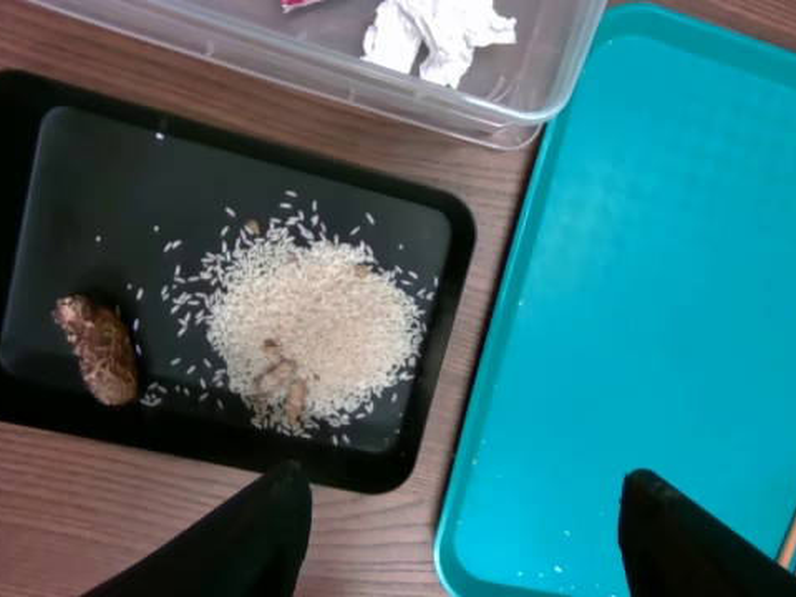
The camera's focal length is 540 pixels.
Question: Where does the black tray at (88, 166) sit relative to the end effector, in its frame, along all three axes? I need it in meters.
Answer: left by 0.223, up by 0.005 and forward by 0.245

Question: How far do the arm's fingertips sit from the teal tray at (748, 201)? I need it in meters.
Answer: 0.350

